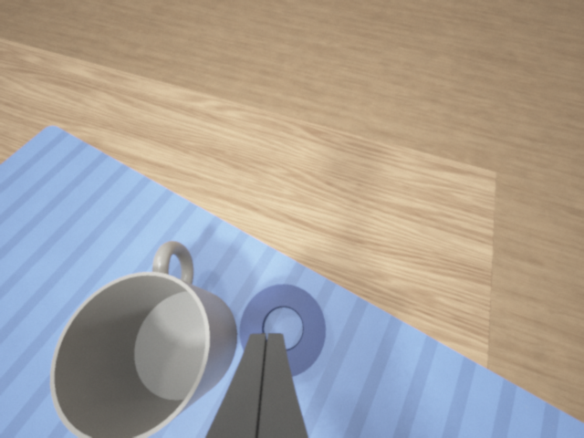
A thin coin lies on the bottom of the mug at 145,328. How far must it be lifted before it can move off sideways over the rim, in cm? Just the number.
7
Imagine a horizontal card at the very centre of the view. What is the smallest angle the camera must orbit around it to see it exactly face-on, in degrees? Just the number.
23
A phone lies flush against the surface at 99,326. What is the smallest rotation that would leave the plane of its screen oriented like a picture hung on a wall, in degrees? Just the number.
0
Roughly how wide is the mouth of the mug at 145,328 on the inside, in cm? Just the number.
8
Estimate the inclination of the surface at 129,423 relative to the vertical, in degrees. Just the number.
0
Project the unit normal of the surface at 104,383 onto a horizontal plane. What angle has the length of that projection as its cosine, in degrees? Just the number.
0
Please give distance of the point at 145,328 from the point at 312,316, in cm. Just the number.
14
